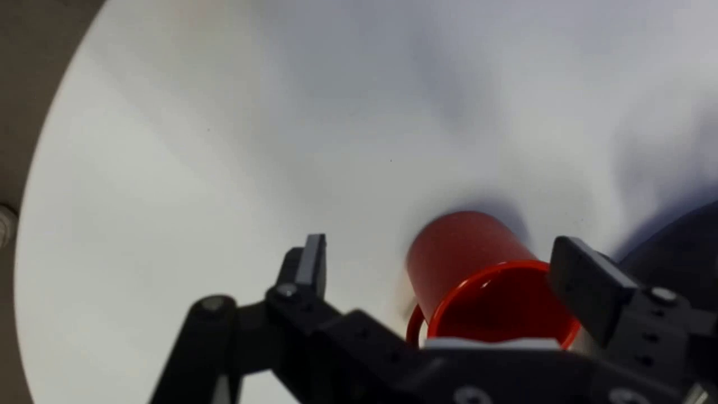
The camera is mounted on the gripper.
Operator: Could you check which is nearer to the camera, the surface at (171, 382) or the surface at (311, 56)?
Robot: The surface at (171, 382)
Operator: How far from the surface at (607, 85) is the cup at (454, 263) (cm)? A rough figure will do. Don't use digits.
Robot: Sixteen centimetres
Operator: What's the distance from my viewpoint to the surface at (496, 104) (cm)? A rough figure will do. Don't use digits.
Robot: Twenty-seven centimetres
